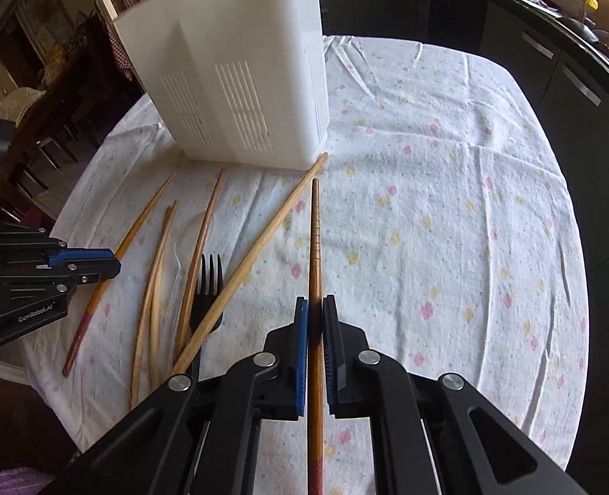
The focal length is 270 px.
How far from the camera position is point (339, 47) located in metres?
0.312

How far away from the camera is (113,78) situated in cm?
108.8

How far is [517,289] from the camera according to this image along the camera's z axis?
142 millimetres

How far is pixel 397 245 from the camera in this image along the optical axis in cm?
17.2

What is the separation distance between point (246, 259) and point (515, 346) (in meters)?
0.187

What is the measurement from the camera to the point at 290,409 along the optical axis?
0.066m

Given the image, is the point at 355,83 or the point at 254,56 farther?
the point at 355,83

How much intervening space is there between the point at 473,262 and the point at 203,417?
0.574 feet

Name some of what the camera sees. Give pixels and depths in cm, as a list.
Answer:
- basket [234, 83]: 14.5 cm
- flowered white tablecloth [445, 215]: 17.5 cm

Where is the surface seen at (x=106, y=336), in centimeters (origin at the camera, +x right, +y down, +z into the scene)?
(-16.7, 7.6, 17.5)

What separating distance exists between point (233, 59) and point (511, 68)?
82.3 cm

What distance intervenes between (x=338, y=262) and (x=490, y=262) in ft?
0.351

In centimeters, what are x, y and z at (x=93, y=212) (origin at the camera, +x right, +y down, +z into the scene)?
(-24.5, -3.9, 24.3)

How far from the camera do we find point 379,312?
0.512 feet

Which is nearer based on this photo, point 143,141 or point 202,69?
point 202,69

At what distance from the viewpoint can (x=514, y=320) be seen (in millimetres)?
134

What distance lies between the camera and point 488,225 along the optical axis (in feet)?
0.544
